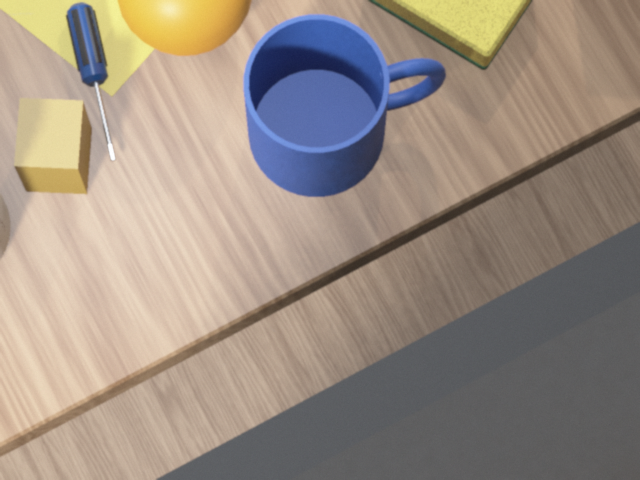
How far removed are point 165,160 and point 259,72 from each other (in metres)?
0.087

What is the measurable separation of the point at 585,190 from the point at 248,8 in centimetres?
70.8

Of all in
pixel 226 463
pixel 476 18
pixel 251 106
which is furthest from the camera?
pixel 476 18

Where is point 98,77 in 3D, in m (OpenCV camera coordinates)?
(-0.132, -0.097, 1.280)

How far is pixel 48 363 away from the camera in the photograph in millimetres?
1251

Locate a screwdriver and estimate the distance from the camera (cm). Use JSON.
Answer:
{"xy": [89, 56], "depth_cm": 128.1}

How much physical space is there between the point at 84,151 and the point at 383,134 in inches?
6.91

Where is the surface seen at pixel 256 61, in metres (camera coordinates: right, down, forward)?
(-0.036, -0.101, 1.217)

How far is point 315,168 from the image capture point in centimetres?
122.0

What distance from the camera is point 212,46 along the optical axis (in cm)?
126.2

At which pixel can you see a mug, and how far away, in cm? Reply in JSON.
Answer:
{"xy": [324, 102], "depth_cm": 128.8}

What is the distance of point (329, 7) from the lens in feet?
4.292

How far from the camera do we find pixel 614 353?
79.4cm

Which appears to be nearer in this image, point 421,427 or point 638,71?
point 421,427

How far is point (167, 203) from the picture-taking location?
4.186 ft

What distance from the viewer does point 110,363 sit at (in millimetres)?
1251

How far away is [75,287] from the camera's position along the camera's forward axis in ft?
4.142

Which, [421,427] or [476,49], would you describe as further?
[476,49]

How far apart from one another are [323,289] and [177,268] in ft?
2.061
